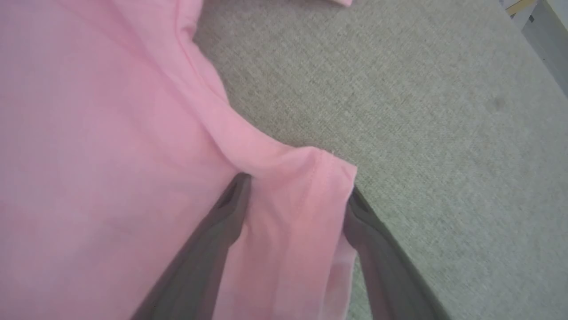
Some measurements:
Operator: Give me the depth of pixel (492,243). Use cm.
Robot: 13.3cm.
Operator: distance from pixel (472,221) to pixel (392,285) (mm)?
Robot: 108mm.
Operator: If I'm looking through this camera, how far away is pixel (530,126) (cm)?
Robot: 14.7cm.
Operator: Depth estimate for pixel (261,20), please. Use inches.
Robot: 4.0in.
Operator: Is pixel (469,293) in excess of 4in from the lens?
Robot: Yes.
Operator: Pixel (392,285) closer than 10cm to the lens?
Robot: Yes.
